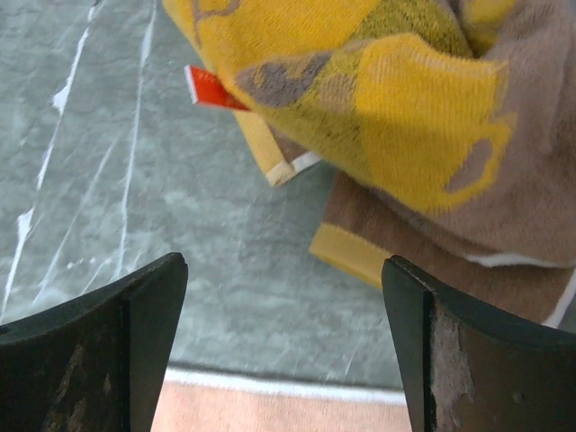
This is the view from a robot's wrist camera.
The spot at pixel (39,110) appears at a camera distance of 22 cm.
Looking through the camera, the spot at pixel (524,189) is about 14 cm away.
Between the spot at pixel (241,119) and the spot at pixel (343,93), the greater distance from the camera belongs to the spot at pixel (241,119).
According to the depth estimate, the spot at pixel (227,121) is 21 cm from the camera.
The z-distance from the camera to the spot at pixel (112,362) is 9 cm.
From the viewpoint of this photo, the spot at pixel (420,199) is 14 cm away.
